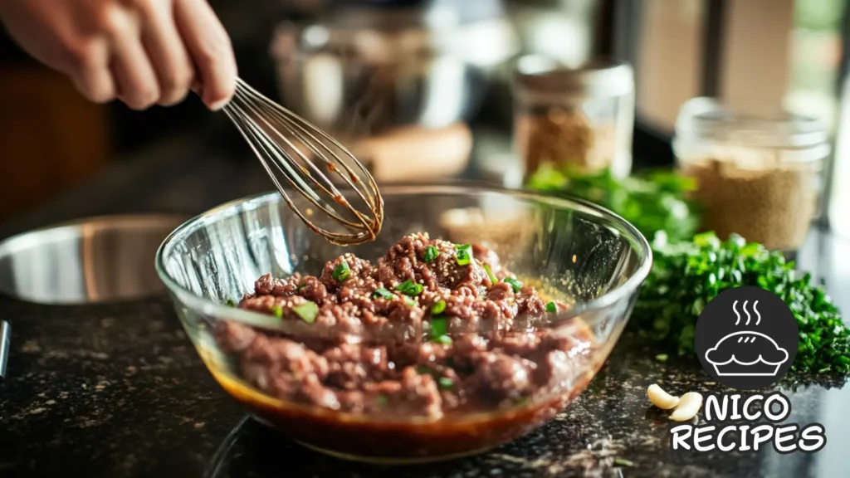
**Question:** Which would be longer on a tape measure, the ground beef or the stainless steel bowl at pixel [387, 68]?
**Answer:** The stainless steel bowl is the bigger object.

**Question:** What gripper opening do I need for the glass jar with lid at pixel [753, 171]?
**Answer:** Close to 9.9 centimetres.

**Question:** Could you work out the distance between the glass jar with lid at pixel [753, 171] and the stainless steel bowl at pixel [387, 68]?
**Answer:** Close to 37.3 centimetres.

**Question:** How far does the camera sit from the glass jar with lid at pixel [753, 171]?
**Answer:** It's about 85.7 centimetres away.

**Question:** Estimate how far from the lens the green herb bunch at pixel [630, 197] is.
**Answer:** Estimated at 87.8 centimetres.

